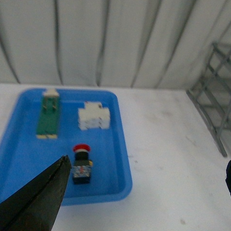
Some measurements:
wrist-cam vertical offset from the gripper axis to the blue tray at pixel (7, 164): down: 20.5 cm
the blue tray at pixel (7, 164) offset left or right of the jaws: left: 25.2 cm
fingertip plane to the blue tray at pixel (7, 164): 21.1 cm
